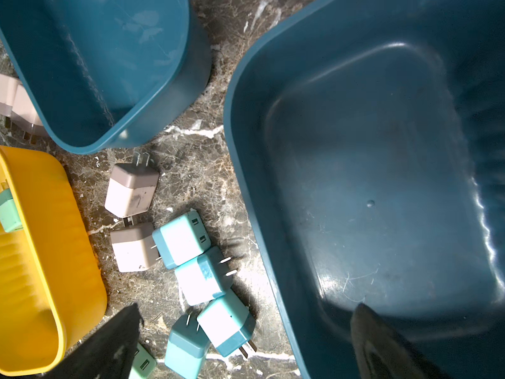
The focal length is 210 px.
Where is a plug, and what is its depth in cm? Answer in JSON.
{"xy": [227, 321], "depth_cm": 20.2}
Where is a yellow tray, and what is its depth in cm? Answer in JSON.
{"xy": [29, 280], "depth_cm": 31.2}
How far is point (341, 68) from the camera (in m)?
0.172
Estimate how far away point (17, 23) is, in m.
0.208
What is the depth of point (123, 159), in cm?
25.0
